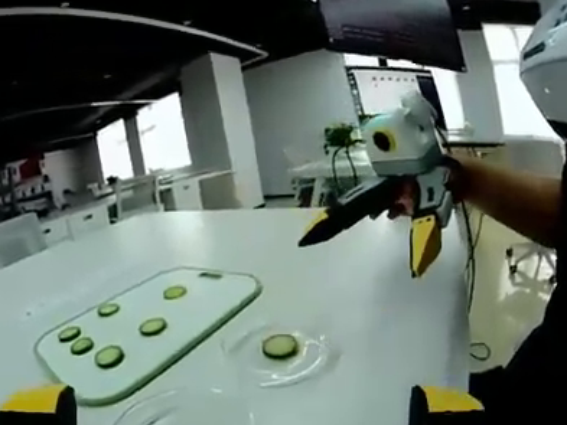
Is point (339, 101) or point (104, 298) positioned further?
point (339, 101)

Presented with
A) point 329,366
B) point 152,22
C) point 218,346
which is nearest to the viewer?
point 329,366

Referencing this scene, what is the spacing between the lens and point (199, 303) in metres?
0.372

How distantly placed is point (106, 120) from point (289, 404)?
670.8 cm

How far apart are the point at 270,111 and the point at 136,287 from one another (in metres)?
5.117

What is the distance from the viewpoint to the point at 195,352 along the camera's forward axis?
0.275 meters

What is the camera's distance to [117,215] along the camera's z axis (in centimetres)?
272.0

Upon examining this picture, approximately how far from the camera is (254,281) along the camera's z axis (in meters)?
0.421

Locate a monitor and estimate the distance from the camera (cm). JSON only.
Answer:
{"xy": [390, 85], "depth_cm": 91.7}

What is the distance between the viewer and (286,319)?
326 millimetres

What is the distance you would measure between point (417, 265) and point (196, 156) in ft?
16.000

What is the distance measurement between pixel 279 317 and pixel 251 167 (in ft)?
15.222

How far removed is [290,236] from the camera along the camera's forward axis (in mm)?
628

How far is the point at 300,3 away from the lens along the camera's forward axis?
339.8 centimetres

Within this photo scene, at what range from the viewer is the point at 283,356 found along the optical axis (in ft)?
0.848

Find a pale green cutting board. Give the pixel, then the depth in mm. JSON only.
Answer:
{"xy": [211, 301], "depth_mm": 372}

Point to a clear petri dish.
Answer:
[312, 356]

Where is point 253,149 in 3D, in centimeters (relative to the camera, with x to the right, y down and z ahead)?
(-47.6, -103.7, 489.8)

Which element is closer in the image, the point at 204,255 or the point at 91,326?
the point at 91,326

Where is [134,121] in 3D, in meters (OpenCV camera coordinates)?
(-2.900, -1.895, 5.423)
